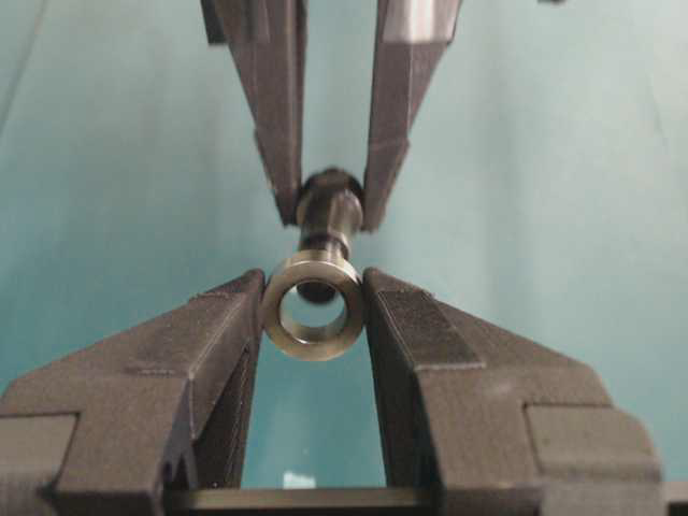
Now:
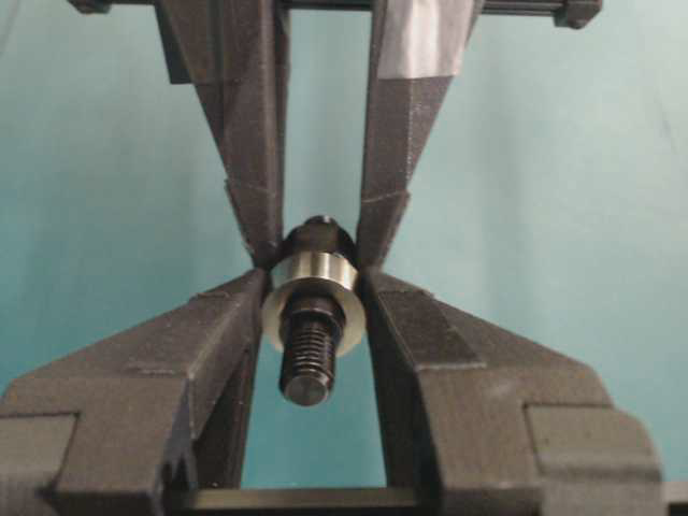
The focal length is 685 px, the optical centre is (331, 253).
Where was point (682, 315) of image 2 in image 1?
[669, 296]
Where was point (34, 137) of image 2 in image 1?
[60, 125]
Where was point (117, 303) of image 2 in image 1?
[138, 279]
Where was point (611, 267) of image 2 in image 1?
[602, 250]
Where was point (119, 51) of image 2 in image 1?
[139, 47]
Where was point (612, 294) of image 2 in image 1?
[602, 275]
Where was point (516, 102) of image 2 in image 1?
[514, 97]
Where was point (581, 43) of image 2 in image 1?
[575, 43]
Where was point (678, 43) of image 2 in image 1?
[669, 43]
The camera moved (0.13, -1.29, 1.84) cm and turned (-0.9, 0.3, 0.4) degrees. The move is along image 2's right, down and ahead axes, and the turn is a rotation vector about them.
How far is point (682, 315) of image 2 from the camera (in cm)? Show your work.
Same point in image 1: (669, 296)
Lens distortion: small
Without the rotation = (669, 296) rotated by (0.9, -0.3, -0.4) degrees = (665, 283)
Shift in y = 283 − 315 = -32 px
Pixels from centre = 283 − 253 = 30 px
Depth = (focal length × move down − pixels from centre × move ahead) / shift = (685 × (-1.29) − 30 × 1.84) / (-32) = (-883.65 − 55.2) / (-32) = -938.85 / (-32) = 29.3 cm
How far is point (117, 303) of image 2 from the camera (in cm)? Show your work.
Same point in image 1: (138, 279)
Lens distortion: small
Without the rotation = (138, 279) rotated by (0.9, -0.3, -0.4) degrees = (134, 270)
Shift in y = 270 − 303 = -33 px
Pixels from centre = 270 − 253 = 17 px
Depth = (focal length × move down − pixels from centre × move ahead) / shift = (685 × (-1.29) − 17 × 1.84) / (-33) = (-883.65 − 31.28) / (-33) = -914.93 / (-33) = 27.7 cm
